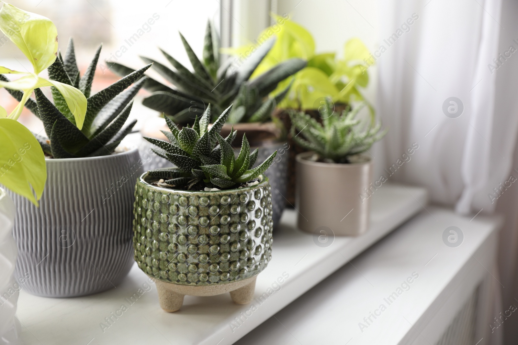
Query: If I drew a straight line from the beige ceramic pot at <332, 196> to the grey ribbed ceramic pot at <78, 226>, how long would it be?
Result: 286 mm
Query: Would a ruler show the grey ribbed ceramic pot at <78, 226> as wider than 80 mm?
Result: yes
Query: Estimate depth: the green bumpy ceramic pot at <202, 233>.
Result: 477 mm
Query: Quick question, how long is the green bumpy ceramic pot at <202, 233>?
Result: 107 mm
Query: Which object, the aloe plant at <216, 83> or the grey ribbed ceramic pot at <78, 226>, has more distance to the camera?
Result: the aloe plant
